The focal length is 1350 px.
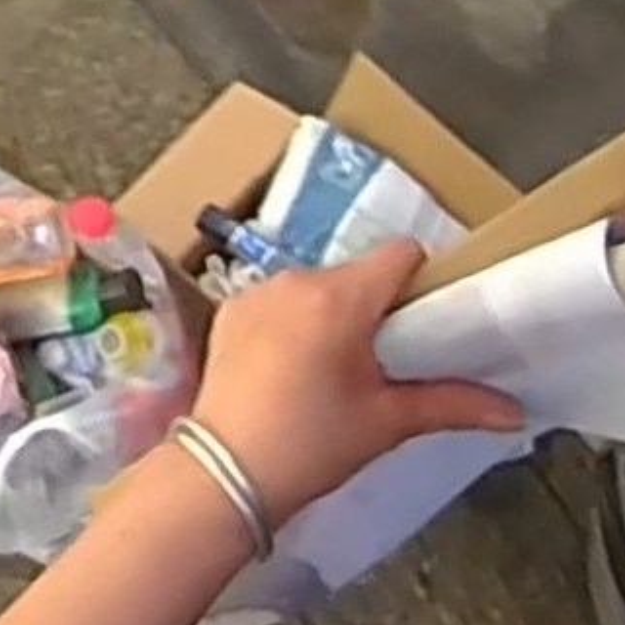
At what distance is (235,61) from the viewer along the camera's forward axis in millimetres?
1534

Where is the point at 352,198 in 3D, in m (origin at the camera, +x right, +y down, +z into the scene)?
(0.039, -0.109, 1.301)

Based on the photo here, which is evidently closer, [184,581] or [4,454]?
[184,581]

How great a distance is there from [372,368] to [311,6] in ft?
3.638

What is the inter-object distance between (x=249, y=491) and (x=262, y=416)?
1.06 inches

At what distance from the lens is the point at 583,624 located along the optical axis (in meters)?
1.357

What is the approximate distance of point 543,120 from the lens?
5.070 ft

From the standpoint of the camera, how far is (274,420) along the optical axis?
48.7cm

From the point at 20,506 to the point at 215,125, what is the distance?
473 mm

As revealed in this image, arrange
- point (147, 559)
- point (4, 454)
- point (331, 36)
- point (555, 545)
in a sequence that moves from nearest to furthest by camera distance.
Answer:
point (147, 559), point (4, 454), point (555, 545), point (331, 36)

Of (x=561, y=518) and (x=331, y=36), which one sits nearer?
(x=561, y=518)

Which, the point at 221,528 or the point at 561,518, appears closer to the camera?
the point at 221,528

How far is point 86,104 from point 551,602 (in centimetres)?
73.7

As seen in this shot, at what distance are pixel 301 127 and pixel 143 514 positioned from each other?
89.7cm

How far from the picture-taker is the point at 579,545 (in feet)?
4.449

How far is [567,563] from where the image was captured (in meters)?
1.358

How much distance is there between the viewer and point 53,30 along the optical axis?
5.058ft

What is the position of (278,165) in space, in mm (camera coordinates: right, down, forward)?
(-33, -145, 1345)

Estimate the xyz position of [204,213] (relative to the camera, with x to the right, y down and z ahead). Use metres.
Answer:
(-0.104, -0.095, 1.316)

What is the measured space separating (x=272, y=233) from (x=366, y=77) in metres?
0.176

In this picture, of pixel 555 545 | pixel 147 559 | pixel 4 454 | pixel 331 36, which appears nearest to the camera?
pixel 147 559

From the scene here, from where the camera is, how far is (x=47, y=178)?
152.8 centimetres

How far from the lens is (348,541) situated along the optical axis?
1.826 ft
